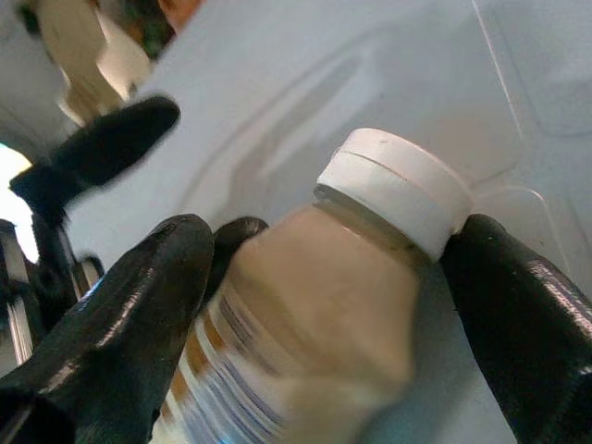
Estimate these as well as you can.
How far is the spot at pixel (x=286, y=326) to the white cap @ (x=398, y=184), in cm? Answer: Approx. 4.0 centimeters
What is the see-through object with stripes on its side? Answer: It is a bottle.
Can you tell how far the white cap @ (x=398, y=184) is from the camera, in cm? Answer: Approx. 8.5 centimeters
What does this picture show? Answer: A blurry close-up shows a clear bottle with a white cap between black gripper fingers, above a pale grey surface.
